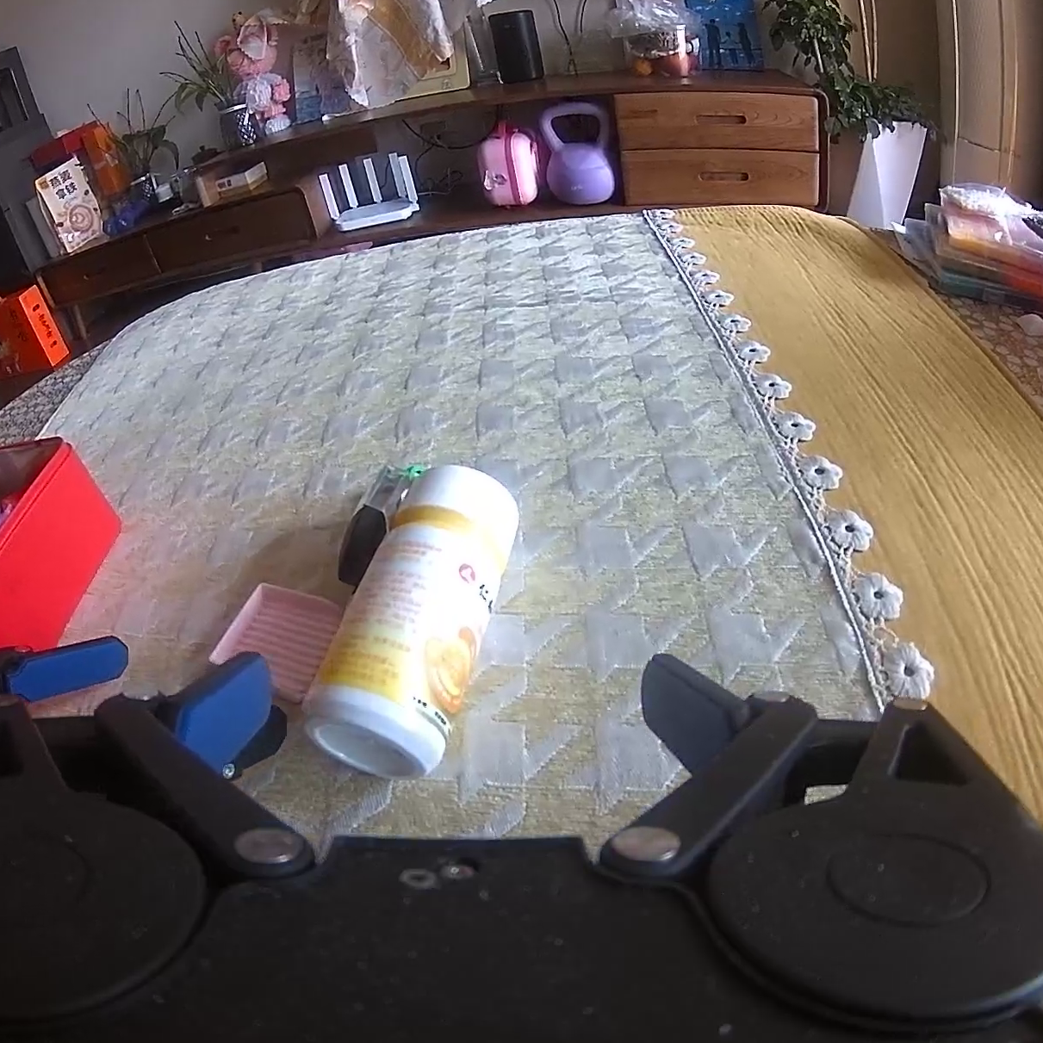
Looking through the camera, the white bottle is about 176 mm away.
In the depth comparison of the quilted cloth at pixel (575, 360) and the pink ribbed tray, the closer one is the pink ribbed tray.
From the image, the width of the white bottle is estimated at 43 mm.
